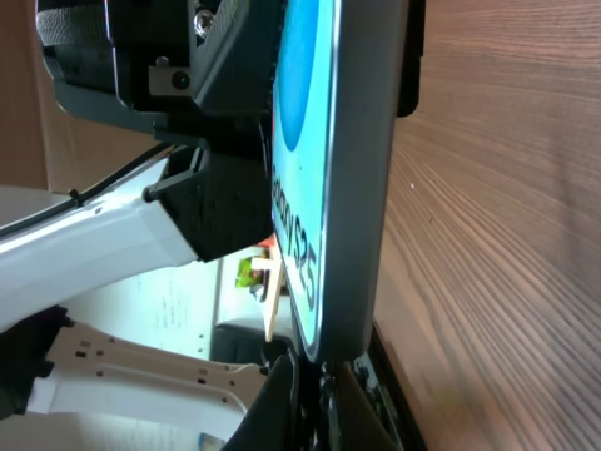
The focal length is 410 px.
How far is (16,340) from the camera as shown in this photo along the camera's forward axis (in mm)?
318

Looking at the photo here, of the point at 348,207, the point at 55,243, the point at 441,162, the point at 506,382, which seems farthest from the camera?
the point at 441,162

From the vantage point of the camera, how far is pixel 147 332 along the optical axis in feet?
8.49

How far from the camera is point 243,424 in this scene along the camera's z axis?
6.2 centimetres

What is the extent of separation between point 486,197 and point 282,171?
0.30 meters

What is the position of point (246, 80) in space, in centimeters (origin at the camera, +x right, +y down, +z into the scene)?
(-1.4, -3.6, 10.2)

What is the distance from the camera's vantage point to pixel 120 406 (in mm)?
351

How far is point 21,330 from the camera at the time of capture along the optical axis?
12.65 inches

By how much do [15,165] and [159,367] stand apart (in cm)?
78.1

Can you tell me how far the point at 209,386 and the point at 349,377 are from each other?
329 millimetres

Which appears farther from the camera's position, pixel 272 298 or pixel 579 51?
pixel 272 298

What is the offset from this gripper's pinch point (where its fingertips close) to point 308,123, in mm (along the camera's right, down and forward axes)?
(-2, -49, -39)

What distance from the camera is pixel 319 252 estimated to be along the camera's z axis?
0.05 meters

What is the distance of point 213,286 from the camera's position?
2.51 meters

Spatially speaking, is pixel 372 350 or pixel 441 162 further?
pixel 372 350

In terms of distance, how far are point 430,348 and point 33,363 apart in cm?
35.1

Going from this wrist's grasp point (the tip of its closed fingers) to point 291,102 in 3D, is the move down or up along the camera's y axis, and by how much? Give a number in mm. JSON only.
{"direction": "up", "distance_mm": 56}

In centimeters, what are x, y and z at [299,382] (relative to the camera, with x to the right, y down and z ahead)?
(0.0, 3.1, 8.0)

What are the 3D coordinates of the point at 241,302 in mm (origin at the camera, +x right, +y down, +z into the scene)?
(-369, 480, 2547)

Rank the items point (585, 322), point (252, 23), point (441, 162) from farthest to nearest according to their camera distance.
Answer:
point (441, 162) → point (585, 322) → point (252, 23)

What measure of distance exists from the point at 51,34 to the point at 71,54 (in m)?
0.01

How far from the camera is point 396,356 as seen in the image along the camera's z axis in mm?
477

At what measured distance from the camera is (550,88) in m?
0.28

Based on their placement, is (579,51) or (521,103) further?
(521,103)

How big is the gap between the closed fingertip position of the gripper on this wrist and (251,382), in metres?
0.32

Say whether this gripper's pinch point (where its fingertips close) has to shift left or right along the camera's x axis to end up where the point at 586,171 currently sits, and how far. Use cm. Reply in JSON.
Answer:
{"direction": "right", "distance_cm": 17.3}

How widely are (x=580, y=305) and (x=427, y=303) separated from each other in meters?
0.18
